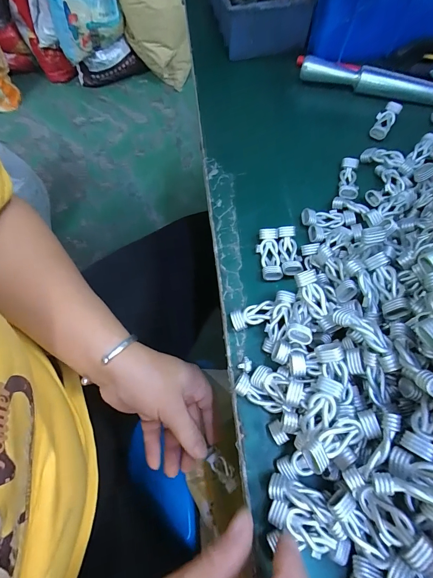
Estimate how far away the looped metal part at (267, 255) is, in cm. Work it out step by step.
Opposite edges: (265, 228), (272, 281)
Physical span ≈ 4.4 cm
Apparent span = √((272 − 265)² + (281 − 228)²) = 53 px
Focal length ≈ 310 px
Depth = focal length × physical span / apparent span = 310 × 4.4 / 53 = 25.7 cm
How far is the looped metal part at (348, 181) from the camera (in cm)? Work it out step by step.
Opposite edges: (349, 157), (348, 199)
Physical span ≈ 3.8 cm
Apparent span = √((349 − 348)² + (199 − 157)²) = 42 px
Depth = focal length × physical span / apparent span = 310 × 3.8 / 42 = 28.0 cm
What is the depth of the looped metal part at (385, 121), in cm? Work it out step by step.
Opposite edges: (394, 101), (374, 140)
Physical span ≈ 4.3 cm
Apparent span = √((394 − 374)² + (140 − 101)²) = 44 px
Depth = focal length × physical span / apparent span = 310 × 4.3 / 44 = 30.3 cm
